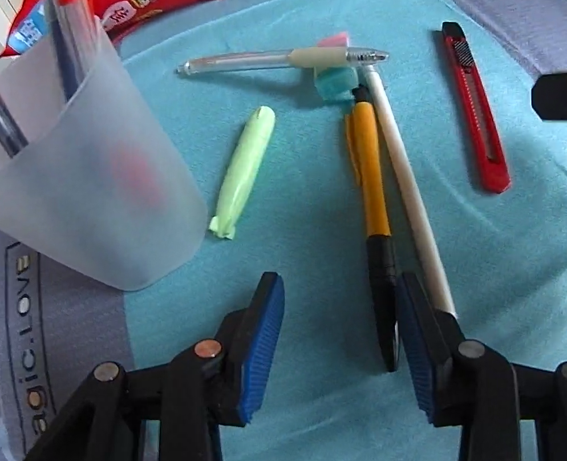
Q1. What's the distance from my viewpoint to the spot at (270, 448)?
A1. Approximately 11.6cm

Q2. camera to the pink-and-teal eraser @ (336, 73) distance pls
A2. Approximately 15.7cm

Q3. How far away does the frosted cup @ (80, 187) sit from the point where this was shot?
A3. Approximately 9.0cm

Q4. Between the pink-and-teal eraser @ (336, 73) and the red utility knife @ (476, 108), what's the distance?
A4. Approximately 7.4cm

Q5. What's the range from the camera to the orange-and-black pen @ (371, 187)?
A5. Approximately 14.3cm

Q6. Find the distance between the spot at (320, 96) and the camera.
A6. Approximately 17.5cm

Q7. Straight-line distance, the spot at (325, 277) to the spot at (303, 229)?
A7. Approximately 2.3cm

